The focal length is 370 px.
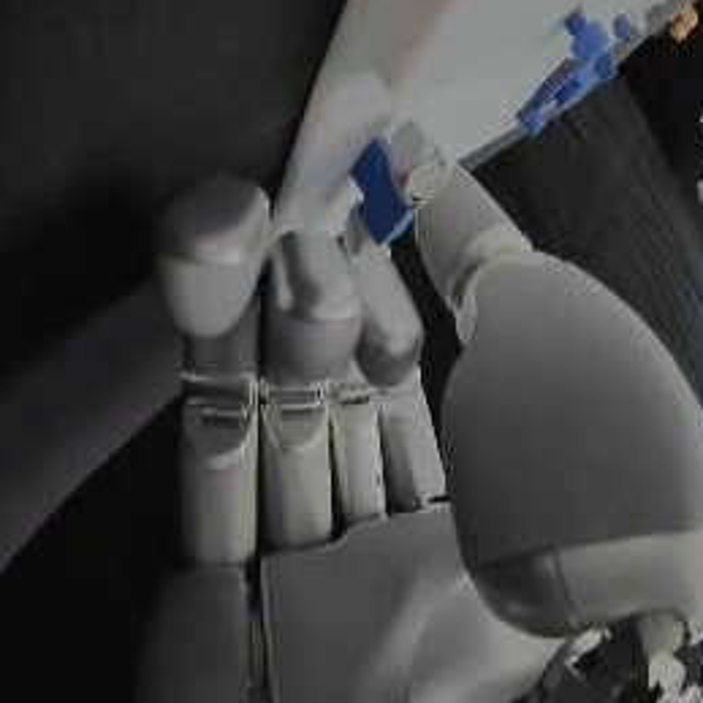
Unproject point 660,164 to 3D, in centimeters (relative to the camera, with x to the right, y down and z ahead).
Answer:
(193.8, -94.3, 161.2)

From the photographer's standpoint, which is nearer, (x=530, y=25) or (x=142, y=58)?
(x=142, y=58)

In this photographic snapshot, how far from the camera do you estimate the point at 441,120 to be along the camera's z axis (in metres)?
0.146

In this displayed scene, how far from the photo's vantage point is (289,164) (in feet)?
0.351

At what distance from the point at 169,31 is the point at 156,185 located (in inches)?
1.36

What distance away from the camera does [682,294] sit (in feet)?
4.113

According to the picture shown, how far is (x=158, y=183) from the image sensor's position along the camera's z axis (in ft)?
0.251

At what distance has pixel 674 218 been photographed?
1462 millimetres

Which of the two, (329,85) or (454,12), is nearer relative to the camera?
(454,12)

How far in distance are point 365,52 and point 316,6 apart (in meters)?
0.014

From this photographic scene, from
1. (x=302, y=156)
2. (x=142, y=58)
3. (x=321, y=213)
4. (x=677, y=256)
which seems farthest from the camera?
(x=677, y=256)

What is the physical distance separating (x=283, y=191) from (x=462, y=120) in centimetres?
11.1

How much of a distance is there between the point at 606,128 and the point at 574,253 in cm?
92.6

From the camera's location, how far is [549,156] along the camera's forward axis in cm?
101.2

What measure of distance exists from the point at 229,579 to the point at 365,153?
4.44 inches

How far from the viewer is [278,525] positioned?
3.79 inches

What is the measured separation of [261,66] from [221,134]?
1.7cm

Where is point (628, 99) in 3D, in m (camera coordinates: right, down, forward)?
(1.771, -1.334, 1.670)

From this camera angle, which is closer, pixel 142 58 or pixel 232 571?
pixel 142 58

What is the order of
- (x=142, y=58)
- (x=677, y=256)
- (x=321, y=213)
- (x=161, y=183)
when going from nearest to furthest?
(x=142, y=58) → (x=161, y=183) → (x=321, y=213) → (x=677, y=256)

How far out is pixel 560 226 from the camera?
935mm

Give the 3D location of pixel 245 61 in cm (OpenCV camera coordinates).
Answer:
(-2.4, -4.5, 6.3)

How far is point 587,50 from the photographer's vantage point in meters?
0.082
